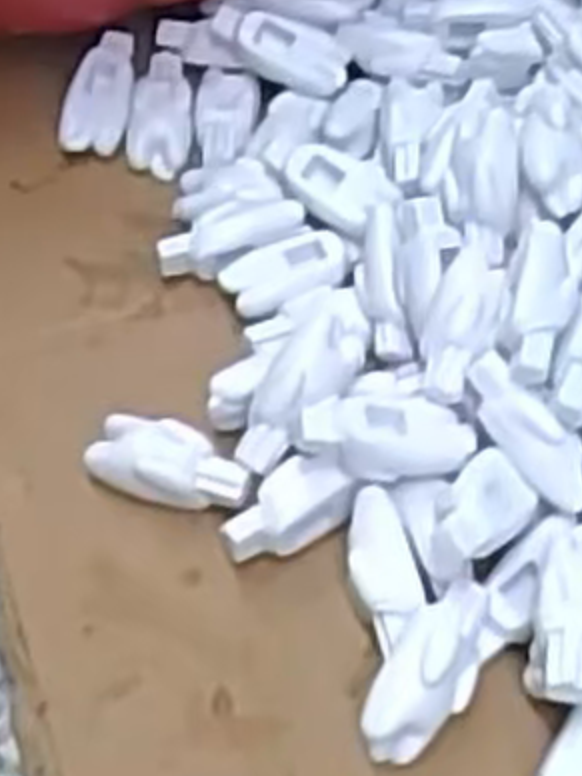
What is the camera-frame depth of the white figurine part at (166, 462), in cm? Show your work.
Opposite edges: (85, 448), (250, 491)
True size across the view: about 2.9 cm
Size in pixels = sqrt((250 - 85)^2 + (491 - 448)^2) = 171 px
Focal length: about 1540 px
Distance = focal length * true size / size in pixels = 1540 * 2.9 / 171 = 26.1 cm
